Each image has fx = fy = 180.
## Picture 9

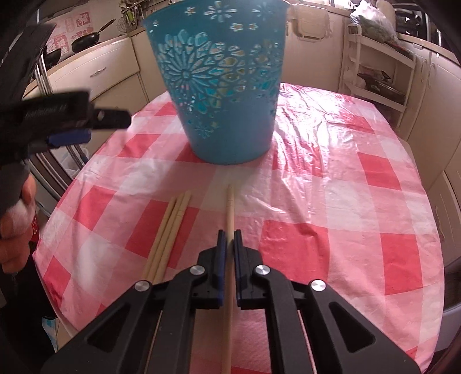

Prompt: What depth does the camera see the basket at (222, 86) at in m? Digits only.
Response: 0.112

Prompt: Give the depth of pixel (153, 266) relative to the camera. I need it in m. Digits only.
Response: 0.119

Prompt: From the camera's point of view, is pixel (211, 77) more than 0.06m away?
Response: Yep

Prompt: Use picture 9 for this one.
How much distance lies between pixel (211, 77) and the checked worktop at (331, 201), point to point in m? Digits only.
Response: 0.142

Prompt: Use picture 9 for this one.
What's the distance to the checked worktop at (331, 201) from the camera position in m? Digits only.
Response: 0.140

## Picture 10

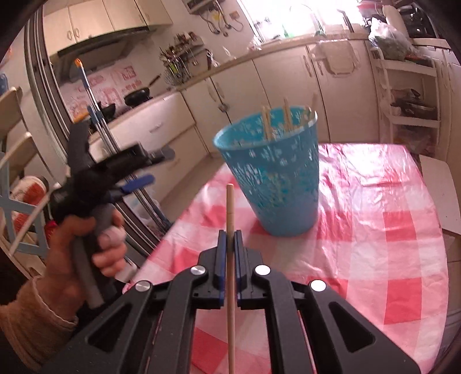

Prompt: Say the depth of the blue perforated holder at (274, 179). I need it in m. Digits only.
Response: 0.180

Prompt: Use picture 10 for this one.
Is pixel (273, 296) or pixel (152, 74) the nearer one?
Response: pixel (273, 296)

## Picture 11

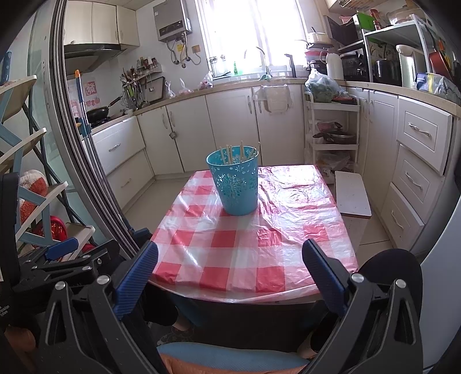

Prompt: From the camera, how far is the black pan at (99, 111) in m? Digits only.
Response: 1.175

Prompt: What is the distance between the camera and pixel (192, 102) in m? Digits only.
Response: 1.275

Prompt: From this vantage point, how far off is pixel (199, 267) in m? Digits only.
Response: 0.351

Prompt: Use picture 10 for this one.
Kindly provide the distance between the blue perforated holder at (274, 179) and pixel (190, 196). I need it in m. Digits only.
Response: 1.214

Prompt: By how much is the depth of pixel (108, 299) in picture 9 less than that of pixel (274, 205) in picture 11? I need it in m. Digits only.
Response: 0.390

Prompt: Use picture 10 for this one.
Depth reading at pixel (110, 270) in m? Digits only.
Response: 0.146

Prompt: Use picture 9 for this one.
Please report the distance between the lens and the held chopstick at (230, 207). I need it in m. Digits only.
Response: 0.148

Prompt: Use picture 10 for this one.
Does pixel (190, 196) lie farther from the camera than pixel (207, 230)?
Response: Yep

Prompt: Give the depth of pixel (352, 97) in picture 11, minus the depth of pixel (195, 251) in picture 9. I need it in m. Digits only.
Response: 0.705

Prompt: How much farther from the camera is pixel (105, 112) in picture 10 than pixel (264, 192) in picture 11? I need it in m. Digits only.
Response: 0.424

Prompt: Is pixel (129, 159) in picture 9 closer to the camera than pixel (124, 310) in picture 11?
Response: Nope

